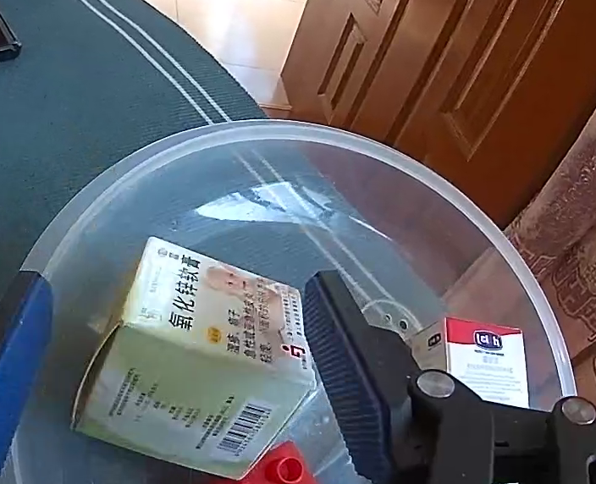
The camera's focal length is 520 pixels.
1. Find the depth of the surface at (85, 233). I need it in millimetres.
150
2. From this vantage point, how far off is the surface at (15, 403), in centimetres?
8.0
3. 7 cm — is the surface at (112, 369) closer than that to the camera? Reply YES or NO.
NO
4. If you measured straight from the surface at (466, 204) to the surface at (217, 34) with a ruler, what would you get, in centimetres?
170.0
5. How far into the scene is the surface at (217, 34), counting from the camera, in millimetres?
1730
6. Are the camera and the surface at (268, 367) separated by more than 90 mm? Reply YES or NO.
YES
